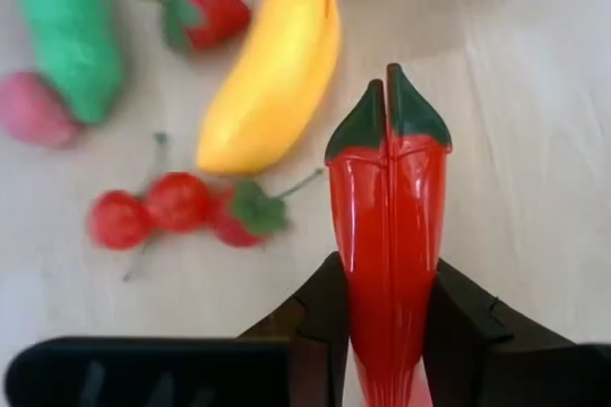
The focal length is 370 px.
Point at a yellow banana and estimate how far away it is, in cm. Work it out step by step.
Pixel: (268, 84)
Opposite edges: (233, 67), (317, 110)
Size in the image = sqrt((317 - 233)^2 + (110 - 67)^2) = 94 px
Physical size ≈ 3.6 cm
Distance = focal length * physical size / size in the image = 370 * 3.6 / 94 = 14.2 cm
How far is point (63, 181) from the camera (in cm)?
16.9
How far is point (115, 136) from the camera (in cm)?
16.9
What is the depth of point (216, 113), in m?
0.140
